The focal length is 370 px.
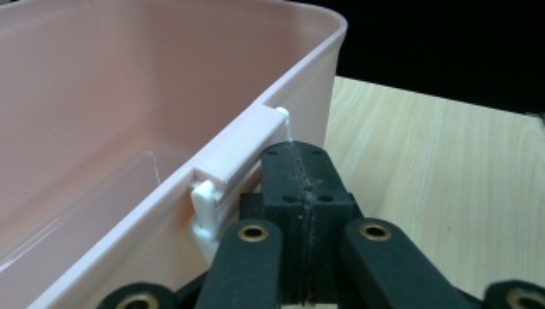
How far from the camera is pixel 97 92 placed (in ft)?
0.79

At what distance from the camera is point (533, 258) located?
0.736 feet

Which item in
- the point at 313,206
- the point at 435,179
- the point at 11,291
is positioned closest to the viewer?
the point at 313,206

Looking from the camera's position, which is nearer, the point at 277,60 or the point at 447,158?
the point at 277,60

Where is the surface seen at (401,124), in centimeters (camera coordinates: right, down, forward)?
(11.5, -2.7, 33.1)

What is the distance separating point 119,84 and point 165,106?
3.5 cm

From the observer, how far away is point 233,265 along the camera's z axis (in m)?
0.06

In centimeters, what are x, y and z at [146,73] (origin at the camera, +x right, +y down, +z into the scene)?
(-9.0, -5.8, 26.0)

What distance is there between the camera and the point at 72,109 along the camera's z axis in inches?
9.02

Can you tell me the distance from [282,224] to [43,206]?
212 millimetres

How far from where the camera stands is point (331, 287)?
0.08 meters

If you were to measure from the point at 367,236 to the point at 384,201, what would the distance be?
0.20m

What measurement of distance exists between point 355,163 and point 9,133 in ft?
0.75

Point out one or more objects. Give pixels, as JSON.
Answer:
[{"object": "white latch", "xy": [236, 162]}]

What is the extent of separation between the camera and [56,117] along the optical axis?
222 millimetres

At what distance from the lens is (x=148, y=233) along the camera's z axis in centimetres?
7.2

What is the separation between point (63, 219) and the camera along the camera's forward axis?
23.0 centimetres

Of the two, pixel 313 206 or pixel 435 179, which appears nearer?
pixel 313 206
